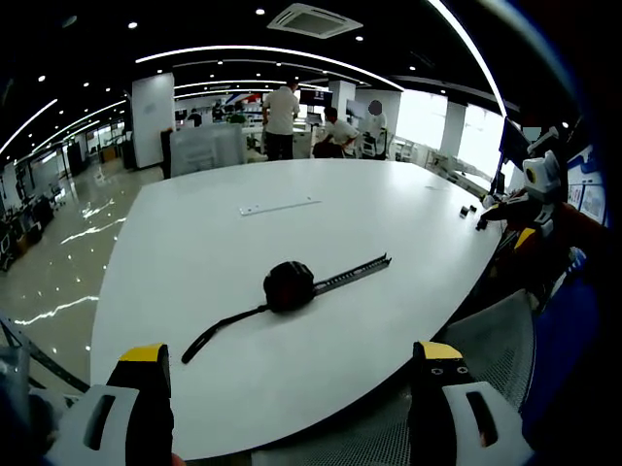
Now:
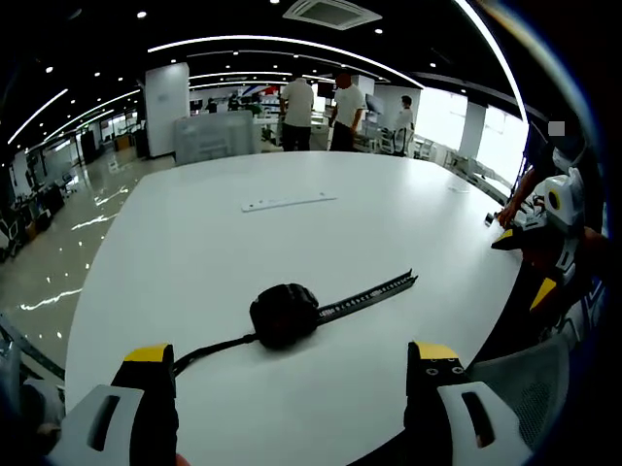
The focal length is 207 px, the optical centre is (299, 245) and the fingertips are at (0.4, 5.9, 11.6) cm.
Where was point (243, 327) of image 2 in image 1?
[256, 301]
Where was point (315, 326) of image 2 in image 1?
[312, 296]
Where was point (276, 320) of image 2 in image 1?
[284, 289]
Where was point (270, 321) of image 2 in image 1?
[279, 291]
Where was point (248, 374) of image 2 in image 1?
[261, 337]
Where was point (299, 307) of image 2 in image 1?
[302, 277]
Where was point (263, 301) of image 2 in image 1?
[274, 275]
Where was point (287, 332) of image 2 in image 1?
[292, 299]
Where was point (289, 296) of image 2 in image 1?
[293, 270]
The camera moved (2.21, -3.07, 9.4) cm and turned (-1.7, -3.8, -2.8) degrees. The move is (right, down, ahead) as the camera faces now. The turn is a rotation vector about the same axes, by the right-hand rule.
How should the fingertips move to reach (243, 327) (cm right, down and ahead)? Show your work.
Same point in image 1: (256, 301)
Lens distortion: too large to triangulate
Depth by eye: about 27.9 cm
Right of the camera: about -8.2 cm
Down from the camera: about 12.0 cm
Offset = (right, down, depth) - fingertips = (-8.2, 12.0, 27.9) - (0.4, 5.9, 11.6) = (-8.6, 6.1, 16.3) cm
Would the fingertips close on that exact spot? no
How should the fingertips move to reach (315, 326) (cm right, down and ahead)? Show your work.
Same point in image 1: (312, 296)
Lens distortion: too large to triangulate
Depth by eye: about 27.4 cm
Right of the camera: about 2.2 cm
Down from the camera: about 11.4 cm
Offset = (right, down, depth) - fingertips = (2.2, 11.4, 27.4) - (0.4, 5.9, 11.6) = (1.8, 5.5, 15.8) cm
Would the fingertips close on that exact spot? no
